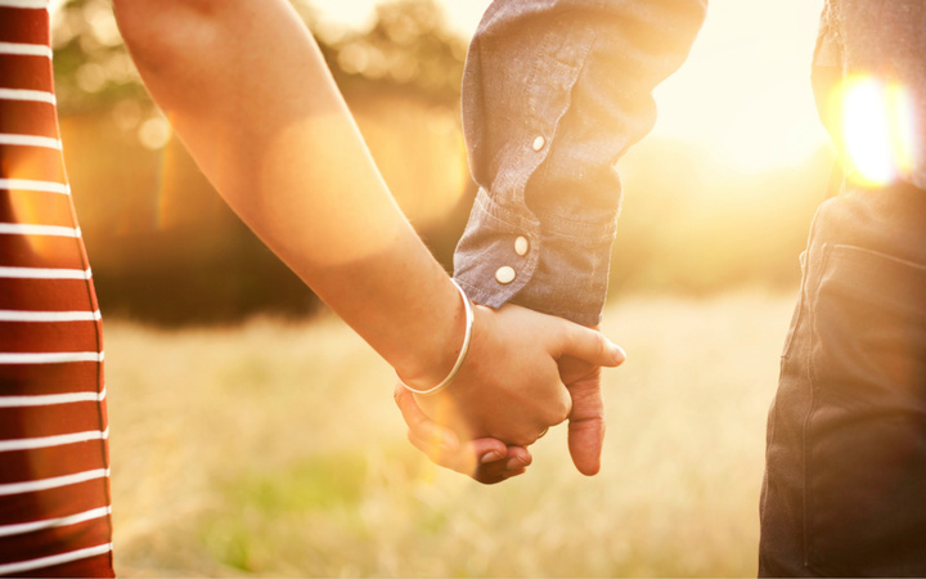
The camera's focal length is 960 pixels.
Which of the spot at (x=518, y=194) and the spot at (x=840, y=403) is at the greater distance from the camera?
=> The spot at (x=518, y=194)
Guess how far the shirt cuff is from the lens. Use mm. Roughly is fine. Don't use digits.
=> Six hundred forty-six millimetres
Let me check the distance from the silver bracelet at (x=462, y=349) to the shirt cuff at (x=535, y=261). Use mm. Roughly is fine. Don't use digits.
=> One hundred nine millimetres
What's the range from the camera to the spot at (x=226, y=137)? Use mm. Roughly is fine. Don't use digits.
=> Four hundred eighty millimetres
